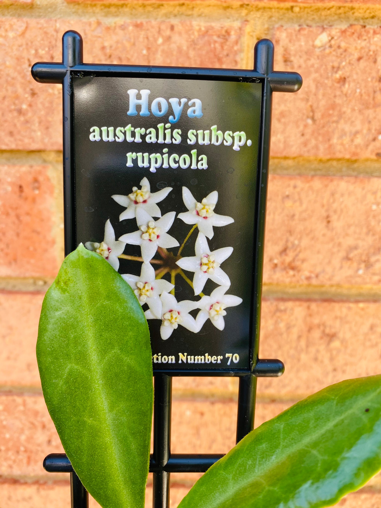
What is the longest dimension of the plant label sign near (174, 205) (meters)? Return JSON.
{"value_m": 0.143}
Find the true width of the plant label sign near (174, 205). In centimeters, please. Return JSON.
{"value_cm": 8.7}
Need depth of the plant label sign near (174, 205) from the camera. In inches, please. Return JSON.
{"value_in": 9.9}
